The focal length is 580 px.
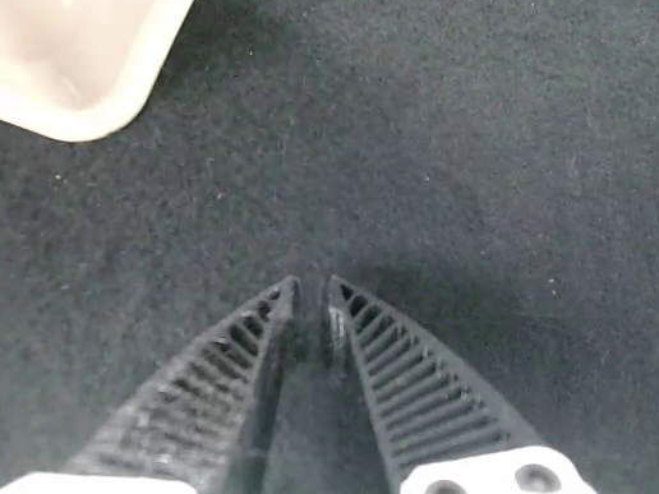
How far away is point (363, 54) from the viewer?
151mm

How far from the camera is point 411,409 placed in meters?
0.093

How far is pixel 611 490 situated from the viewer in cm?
13.1

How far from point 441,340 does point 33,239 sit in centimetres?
9.9

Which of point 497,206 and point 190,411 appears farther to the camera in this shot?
point 497,206

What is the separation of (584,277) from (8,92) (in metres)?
0.143

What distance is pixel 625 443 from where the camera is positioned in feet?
0.437

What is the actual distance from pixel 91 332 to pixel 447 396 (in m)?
0.085

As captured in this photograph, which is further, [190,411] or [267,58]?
[267,58]

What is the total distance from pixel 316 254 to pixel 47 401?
6.8cm

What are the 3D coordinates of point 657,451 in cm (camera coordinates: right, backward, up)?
(7.5, -13.3, -4.7)

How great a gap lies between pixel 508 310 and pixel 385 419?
0.059m

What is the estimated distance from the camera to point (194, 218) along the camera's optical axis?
14.2cm

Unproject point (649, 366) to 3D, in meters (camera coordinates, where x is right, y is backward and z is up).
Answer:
(0.076, -0.137, -0.028)

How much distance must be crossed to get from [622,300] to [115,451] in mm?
116

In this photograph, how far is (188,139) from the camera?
0.477ft

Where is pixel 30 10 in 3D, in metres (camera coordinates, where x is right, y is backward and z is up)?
(-0.053, -0.103, 0.042)

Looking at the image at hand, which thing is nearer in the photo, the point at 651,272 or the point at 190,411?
the point at 190,411

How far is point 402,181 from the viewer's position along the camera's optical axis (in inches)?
5.70

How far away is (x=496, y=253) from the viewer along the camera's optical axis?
0.465 feet

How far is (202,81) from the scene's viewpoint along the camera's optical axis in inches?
5.85
